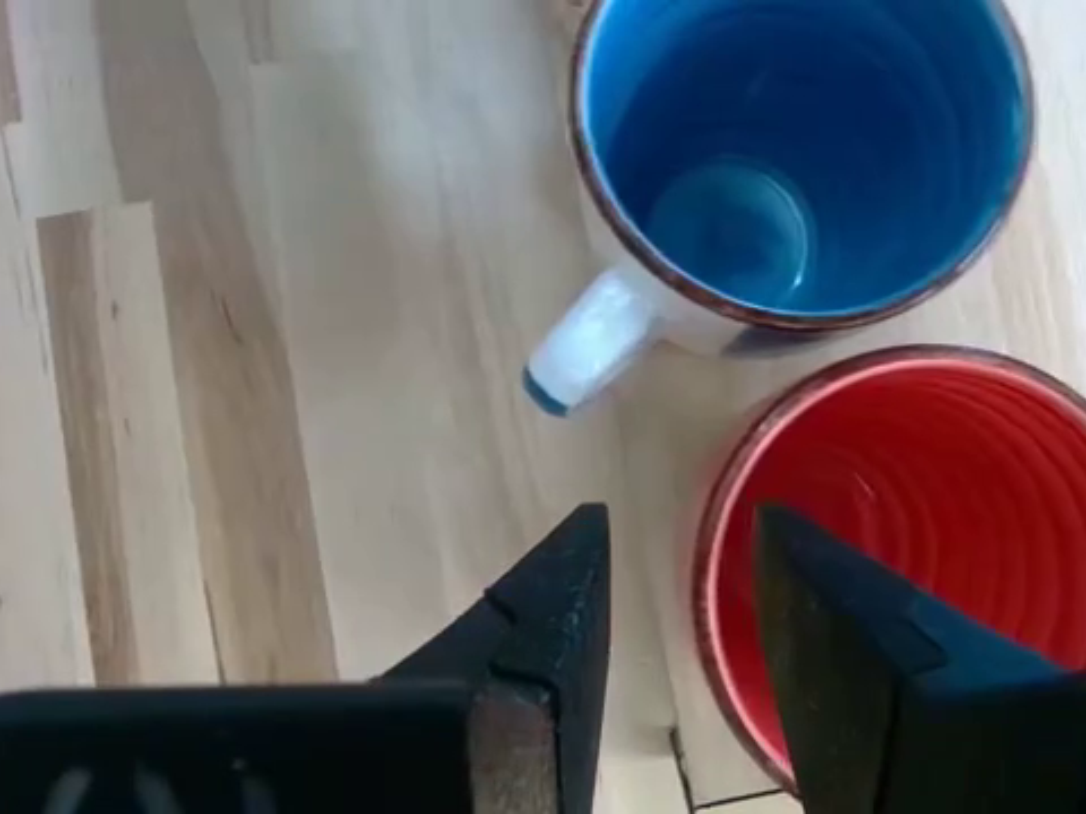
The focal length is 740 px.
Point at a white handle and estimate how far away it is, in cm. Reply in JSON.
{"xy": [605, 331], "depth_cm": 15.0}
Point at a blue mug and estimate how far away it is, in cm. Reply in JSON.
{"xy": [765, 105], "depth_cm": 20.2}
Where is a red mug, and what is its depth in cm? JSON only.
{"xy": [1005, 496], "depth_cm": 17.2}
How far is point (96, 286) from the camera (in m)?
0.276
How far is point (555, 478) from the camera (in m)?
0.274
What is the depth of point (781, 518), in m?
0.099
